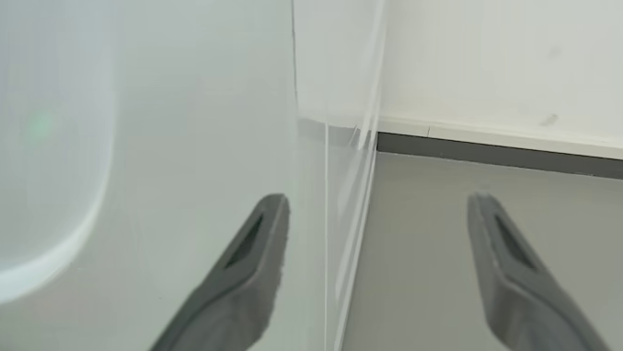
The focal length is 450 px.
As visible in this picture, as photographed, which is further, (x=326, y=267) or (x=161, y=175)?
(x=326, y=267)

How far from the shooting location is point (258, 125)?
17.9cm

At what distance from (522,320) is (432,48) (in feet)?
2.367

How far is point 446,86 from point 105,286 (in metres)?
0.647

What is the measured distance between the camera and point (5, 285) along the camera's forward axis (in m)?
0.304

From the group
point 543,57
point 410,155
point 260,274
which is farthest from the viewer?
point 410,155

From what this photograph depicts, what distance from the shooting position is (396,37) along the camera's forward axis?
0.744 m

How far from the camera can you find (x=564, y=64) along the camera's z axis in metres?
0.688

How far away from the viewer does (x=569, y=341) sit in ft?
0.218

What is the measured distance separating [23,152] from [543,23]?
2.273 ft

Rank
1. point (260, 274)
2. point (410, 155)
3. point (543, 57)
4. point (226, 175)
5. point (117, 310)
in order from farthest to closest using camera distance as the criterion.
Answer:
point (410, 155) > point (543, 57) > point (117, 310) > point (226, 175) > point (260, 274)

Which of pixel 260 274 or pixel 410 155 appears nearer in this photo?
pixel 260 274

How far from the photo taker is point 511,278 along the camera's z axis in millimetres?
80

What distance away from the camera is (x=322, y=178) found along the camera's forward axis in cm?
24.5

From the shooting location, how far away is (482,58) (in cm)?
72.4

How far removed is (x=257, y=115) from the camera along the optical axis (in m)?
0.176

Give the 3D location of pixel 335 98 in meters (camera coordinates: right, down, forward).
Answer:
(0.014, -0.044, 0.260)

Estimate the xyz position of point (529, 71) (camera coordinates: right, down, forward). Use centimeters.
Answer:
(35.9, -17.3, 71.2)

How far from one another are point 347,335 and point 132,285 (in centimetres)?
36.1

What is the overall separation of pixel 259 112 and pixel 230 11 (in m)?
0.038

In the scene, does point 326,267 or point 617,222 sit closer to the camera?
point 326,267

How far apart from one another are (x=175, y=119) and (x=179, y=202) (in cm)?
4.4

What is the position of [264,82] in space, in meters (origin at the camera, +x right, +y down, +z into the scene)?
(-0.016, -0.033, 0.167)
